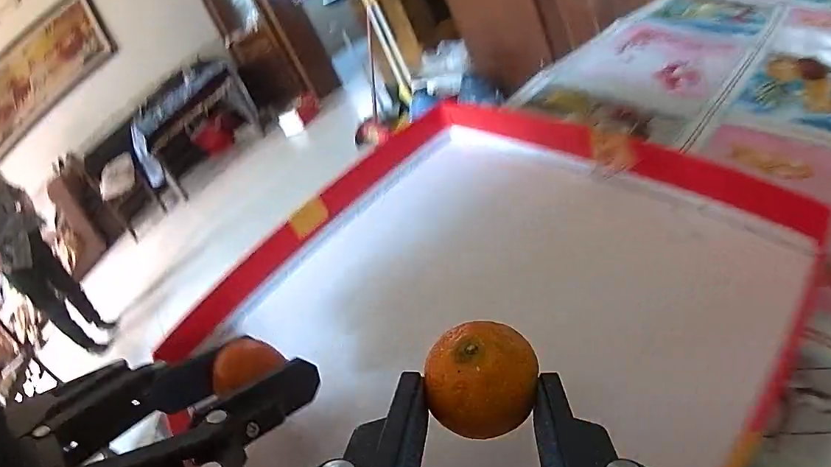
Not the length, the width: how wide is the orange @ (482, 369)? 2.8 cm
